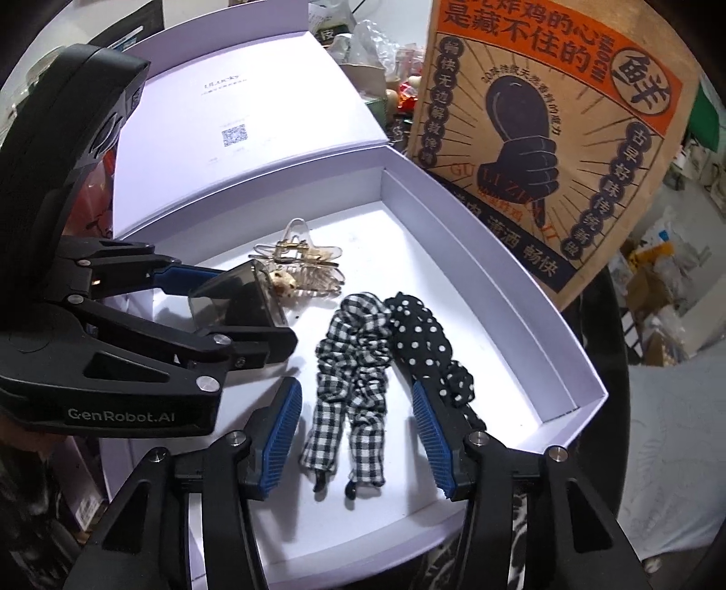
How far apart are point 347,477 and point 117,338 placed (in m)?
0.119

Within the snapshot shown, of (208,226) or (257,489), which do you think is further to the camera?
(208,226)

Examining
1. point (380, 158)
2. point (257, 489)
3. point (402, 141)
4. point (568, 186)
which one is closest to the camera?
point (257, 489)

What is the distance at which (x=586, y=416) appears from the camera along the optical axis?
82 millimetres

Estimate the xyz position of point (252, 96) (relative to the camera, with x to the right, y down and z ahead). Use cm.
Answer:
(-8.9, -18.0, 17.3)

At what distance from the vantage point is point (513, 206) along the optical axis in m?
0.144

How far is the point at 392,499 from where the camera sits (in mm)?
115

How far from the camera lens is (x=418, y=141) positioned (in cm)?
16.4

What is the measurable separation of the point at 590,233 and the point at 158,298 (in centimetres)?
29.8

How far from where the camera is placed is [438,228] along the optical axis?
0.175 meters

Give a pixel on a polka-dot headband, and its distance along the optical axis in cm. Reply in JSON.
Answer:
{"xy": [427, 336], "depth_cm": 13.9}

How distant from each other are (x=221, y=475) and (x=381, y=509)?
0.291 ft

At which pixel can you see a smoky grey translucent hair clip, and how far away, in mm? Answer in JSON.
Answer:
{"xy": [241, 295], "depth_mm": 133}

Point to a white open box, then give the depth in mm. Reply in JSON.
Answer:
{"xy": [499, 254], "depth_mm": 133}

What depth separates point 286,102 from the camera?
6.96 inches

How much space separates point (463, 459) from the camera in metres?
0.072

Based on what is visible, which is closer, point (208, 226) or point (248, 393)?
point (248, 393)

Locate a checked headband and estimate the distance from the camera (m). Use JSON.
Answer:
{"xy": [359, 354], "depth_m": 0.132}

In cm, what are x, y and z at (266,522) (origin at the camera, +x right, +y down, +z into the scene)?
(-4.7, 10.8, 10.7)

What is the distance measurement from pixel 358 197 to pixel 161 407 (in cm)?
20.8

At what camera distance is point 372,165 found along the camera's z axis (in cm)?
19.9

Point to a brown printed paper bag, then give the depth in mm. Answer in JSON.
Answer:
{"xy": [545, 136], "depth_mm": 102}

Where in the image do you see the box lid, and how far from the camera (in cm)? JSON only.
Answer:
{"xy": [245, 105], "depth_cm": 17.1}
